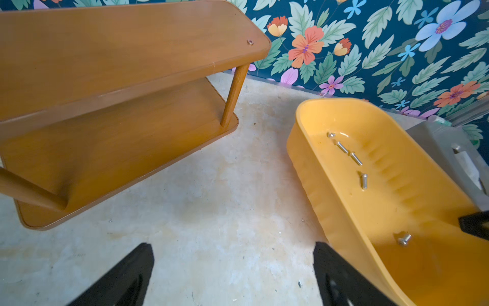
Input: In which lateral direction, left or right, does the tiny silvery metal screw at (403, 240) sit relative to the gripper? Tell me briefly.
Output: Right, I think.
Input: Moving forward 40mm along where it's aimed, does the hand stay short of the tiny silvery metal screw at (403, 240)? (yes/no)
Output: Yes.
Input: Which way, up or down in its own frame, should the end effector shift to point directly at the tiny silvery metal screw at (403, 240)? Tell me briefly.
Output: It's down in the gripper's frame.
